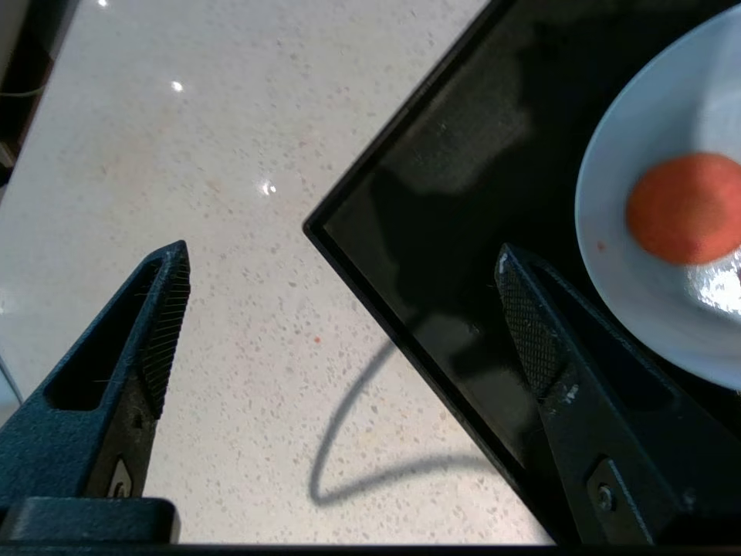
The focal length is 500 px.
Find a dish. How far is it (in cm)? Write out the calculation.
Position in the image: (617, 293)
Opposite edges: (684, 35), (684, 369)
Span in the image = 369 - 35 = 334 px
Real span ≈ 10.9 cm
Depth = focal length * real span / span in the image = 500 * 10.9 / 334 = 16.3 cm
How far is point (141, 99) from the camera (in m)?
0.388
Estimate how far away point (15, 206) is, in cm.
50.0
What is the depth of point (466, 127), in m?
0.251
